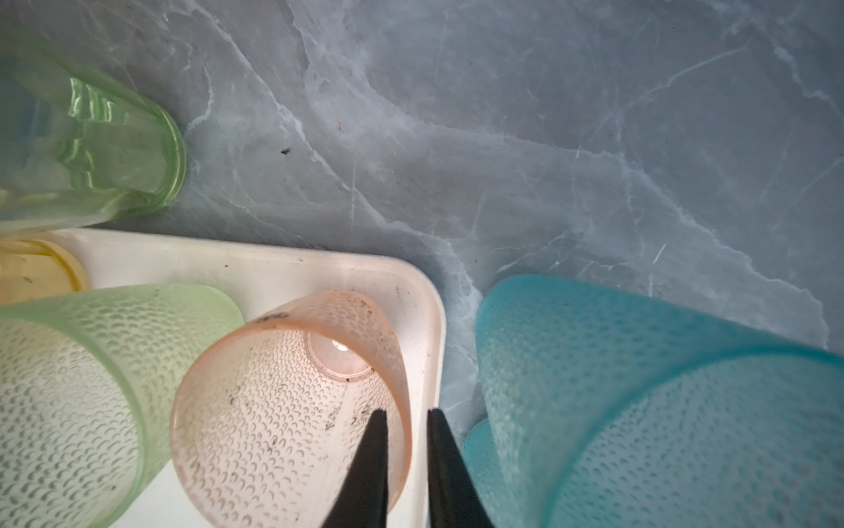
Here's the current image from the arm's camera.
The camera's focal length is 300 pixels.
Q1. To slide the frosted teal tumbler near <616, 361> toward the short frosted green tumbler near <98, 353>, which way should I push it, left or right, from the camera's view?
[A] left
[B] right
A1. A

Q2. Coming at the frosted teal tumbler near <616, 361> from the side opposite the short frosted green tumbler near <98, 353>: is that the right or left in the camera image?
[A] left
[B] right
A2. B

